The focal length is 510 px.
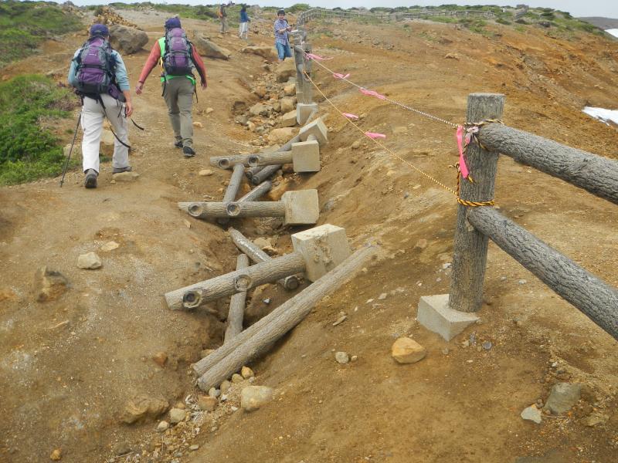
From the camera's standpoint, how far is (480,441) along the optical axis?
2559mm

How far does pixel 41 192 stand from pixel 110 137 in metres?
2.49

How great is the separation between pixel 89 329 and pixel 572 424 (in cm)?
375

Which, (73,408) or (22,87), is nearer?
(73,408)

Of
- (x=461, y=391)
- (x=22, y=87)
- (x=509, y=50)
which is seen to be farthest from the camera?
(x=509, y=50)

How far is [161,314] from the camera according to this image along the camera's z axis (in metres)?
4.84

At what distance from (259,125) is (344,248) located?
702 centimetres

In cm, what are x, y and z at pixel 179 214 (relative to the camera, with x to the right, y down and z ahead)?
(-167, -21, 658)

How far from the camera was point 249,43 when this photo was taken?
817 inches

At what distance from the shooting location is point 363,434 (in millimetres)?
2820

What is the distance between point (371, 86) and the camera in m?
11.6

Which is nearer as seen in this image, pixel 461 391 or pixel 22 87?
pixel 461 391

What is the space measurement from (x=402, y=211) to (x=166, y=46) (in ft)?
15.5

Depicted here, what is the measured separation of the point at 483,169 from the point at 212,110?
963cm

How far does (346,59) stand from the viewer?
15.0 m

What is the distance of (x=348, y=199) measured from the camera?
6840mm

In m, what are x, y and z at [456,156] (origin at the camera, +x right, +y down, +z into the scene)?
(1.94, -0.99, 6.69)

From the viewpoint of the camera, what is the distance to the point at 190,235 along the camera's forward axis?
20.4 feet

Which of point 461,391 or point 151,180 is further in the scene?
point 151,180

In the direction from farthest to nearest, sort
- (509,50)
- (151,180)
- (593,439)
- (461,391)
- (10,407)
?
(509,50), (151,180), (10,407), (461,391), (593,439)

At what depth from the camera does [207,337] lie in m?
4.92

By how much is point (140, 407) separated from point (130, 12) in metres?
34.7

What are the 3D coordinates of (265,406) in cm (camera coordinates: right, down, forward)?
(-30, 121, 351)
